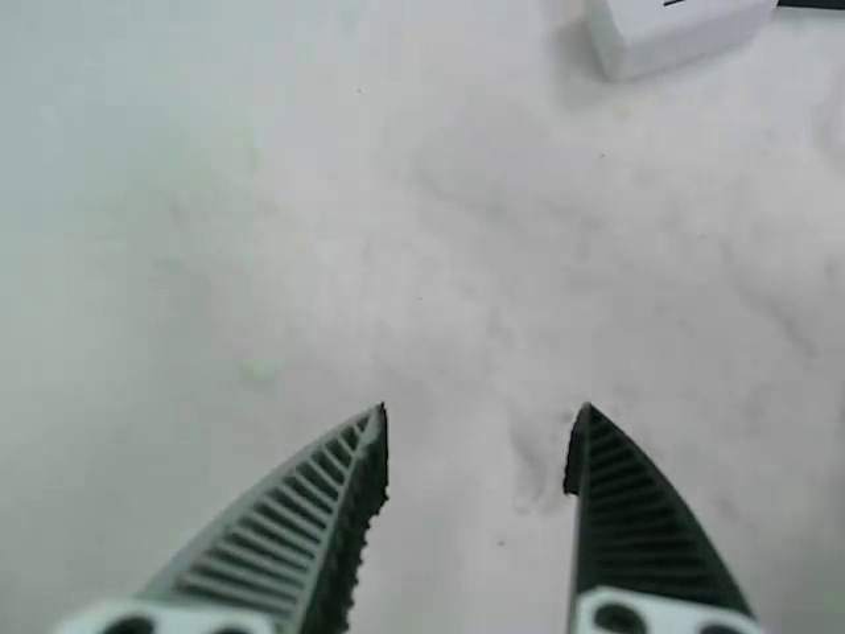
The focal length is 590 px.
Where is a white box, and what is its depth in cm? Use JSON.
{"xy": [674, 27], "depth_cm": 16.7}
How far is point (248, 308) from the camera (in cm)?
19.7
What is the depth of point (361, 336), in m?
0.19
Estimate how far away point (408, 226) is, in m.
0.19
